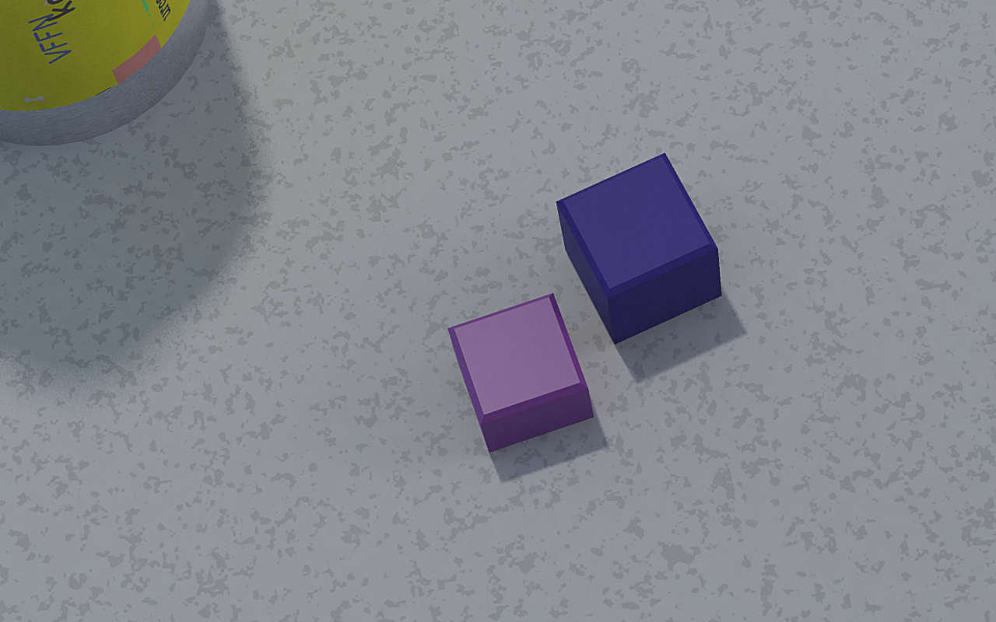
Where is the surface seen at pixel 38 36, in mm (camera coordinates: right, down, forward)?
(-89, -53, 540)

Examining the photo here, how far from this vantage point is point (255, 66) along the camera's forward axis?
58.0 centimetres

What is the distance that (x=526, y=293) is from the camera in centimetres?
55.1

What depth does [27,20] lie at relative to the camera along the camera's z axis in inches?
21.01

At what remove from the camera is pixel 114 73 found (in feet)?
1.839

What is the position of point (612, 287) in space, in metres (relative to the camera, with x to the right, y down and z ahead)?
(0.022, -0.004, 0.524)

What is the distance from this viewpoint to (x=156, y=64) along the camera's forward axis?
0.569 meters

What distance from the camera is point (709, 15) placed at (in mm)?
574

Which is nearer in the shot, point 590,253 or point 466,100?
point 590,253

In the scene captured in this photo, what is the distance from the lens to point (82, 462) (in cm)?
54.6

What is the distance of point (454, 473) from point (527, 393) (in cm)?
2.5

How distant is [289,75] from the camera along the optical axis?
0.578 metres

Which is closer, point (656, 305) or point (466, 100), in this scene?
point (656, 305)

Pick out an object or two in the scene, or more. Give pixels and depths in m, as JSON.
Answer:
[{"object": "block", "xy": [521, 372], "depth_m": 0.526}]

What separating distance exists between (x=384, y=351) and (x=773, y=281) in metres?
0.078

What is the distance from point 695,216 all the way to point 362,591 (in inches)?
3.75

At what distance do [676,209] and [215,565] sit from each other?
0.366 feet
